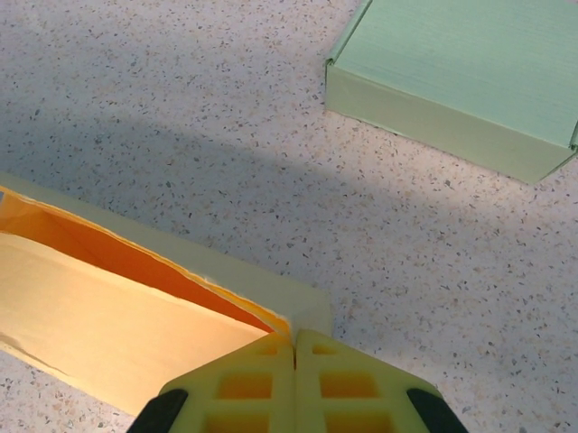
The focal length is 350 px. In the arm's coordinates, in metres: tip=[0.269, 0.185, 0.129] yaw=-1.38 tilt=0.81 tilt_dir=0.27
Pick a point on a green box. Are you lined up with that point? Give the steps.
Green box: at (461, 81)
Spot straight below the gripper: (313, 350)
Gap right in the picture: about 0.094 m
Gap up in the picture: about 0.147 m
Picture right, in the arm's axes = (cos(yaw), sin(yaw)) = (cos(-1.38), sin(-1.38)) = (0.190, -0.982)
Picture up, in the arm's axes = (-sin(yaw), cos(yaw)) = (0.982, 0.190)
Move = gap right * picture right + gap up * picture up = 0.094 * (0.190, -0.982) + 0.147 * (0.982, 0.190) = (0.162, -0.064) m
Goal = tip + move = (0.269, 0.185) + (0.162, -0.064) = (0.431, 0.121) m
Length of the move = sqrt(0.162^2 + (-0.064)^2) = 0.174 m
Lined up (within 0.02 m)? 0.174 >= 0.02, so no
